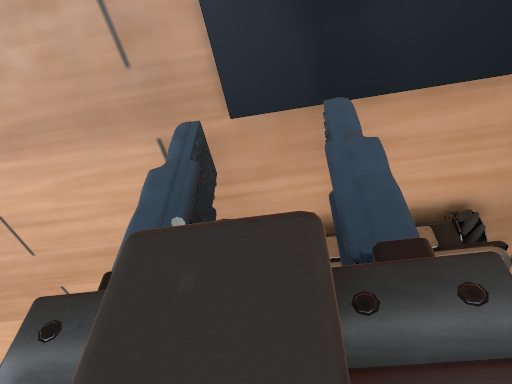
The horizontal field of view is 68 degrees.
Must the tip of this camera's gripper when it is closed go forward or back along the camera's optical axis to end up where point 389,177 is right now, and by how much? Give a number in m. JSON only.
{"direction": "back", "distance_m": 0.052}

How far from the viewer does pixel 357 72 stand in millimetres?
560

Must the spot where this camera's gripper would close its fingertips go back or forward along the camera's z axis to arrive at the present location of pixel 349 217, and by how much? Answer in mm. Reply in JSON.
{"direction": "back", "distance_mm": 60}

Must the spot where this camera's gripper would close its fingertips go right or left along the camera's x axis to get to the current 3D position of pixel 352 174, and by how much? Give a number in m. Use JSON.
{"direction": "right", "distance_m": 0.023}

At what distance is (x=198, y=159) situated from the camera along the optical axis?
14.1 centimetres

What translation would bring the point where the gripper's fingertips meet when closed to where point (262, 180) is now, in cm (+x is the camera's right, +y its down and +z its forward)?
(0.8, -0.1, 58.1)

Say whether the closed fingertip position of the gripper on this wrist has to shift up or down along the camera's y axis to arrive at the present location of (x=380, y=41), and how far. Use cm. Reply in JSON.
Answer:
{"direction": "up", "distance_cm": 18.8}

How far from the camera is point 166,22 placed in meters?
0.546

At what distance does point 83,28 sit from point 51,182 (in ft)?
1.084

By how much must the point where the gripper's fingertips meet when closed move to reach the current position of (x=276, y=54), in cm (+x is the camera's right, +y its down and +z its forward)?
(2.5, -17.5, 38.8)

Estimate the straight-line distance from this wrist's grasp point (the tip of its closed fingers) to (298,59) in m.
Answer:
0.431

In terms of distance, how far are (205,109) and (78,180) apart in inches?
12.05

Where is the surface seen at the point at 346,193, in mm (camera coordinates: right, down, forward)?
(25, 0, 104)

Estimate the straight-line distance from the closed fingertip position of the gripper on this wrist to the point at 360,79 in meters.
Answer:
0.461

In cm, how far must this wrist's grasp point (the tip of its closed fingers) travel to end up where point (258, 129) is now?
51.3

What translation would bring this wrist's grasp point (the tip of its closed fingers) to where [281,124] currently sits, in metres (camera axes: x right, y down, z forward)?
(0.040, -0.094, 0.498)

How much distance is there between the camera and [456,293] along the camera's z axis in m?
0.065

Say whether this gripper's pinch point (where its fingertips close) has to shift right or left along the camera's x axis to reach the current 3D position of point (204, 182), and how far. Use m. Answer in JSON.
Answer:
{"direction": "left", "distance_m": 0.024}

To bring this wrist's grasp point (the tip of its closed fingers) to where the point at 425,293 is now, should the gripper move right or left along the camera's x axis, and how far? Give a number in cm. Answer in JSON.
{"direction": "right", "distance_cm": 2.5}
